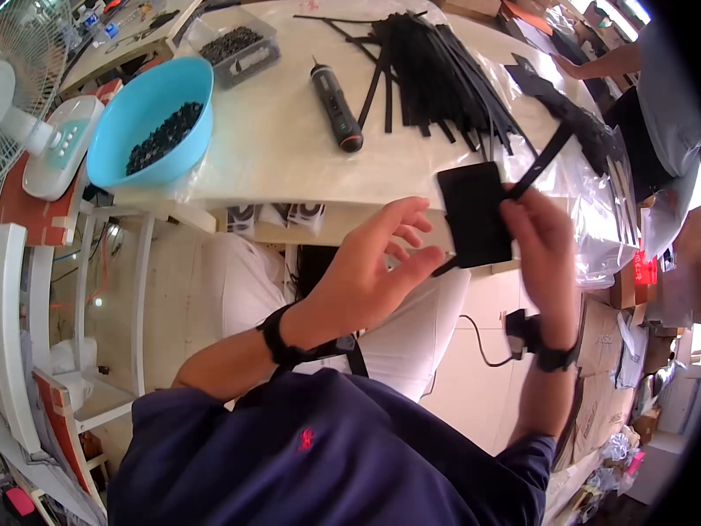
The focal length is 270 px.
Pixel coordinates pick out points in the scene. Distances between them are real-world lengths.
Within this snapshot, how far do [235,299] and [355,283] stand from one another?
388mm

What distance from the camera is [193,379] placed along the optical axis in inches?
11.17

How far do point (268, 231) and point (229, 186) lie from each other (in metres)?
0.347

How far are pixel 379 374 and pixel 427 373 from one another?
113 mm

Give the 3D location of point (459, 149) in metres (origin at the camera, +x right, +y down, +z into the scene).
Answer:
(0.173, -0.172, 0.367)

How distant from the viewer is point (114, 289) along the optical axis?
1.040m

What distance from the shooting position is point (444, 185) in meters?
0.229

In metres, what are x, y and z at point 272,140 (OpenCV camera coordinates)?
(-0.106, -0.174, 0.342)

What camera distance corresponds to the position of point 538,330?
0.782 feet

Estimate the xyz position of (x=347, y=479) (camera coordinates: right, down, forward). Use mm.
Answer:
(4, 188, 179)

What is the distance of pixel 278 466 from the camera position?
0.561ft

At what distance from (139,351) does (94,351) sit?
51.4 centimetres

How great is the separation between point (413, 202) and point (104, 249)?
155.8 centimetres

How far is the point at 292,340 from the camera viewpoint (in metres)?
0.239

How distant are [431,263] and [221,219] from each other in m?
0.678

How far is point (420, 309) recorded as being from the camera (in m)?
0.556

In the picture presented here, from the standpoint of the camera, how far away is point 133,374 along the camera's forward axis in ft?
2.575

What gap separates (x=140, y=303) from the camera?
82.3 centimetres

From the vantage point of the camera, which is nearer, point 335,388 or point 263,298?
point 335,388
